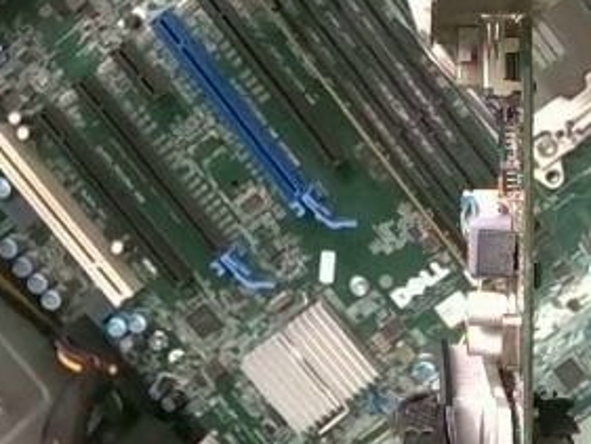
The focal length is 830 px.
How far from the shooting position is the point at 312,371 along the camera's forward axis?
1.158ft

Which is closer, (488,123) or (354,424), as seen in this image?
(488,123)

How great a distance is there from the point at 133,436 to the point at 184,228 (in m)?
0.084

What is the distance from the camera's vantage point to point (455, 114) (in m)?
0.331

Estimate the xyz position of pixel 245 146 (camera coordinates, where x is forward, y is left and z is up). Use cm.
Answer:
(33.9, 1.9, 3.0)

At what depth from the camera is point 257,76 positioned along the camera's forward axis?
0.331 meters

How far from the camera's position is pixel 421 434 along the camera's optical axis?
0.142m

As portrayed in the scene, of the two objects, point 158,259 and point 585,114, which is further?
point 158,259

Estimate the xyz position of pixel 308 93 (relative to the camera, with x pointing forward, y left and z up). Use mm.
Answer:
(339, -6, 52)

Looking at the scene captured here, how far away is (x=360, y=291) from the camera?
1.148ft

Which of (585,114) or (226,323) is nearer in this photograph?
(585,114)

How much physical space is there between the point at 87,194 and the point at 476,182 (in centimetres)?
16.0

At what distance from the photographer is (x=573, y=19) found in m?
0.319

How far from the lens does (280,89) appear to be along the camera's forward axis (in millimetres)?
331

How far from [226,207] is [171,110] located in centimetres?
4.5

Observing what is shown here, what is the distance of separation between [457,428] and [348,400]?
8.54 inches

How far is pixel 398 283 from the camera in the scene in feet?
1.146
